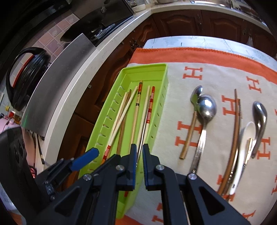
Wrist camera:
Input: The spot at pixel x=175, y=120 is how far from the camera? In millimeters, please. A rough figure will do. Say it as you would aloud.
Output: One hundred eighty-seven millimetres
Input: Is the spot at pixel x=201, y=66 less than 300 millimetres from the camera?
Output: Yes
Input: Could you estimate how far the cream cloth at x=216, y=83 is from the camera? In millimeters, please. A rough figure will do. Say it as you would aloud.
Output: One hundred seventy-six millimetres
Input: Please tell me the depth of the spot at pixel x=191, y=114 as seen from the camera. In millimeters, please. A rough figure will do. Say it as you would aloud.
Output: One hundred seventy-eight millimetres
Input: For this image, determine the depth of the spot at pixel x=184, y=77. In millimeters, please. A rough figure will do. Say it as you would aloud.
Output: Two hundred seventeen millimetres
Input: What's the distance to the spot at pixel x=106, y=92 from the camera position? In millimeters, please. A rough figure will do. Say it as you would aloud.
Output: Three hundred sixty-three millimetres
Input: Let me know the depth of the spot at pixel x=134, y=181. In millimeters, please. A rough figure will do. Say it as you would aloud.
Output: Seventy-two millimetres
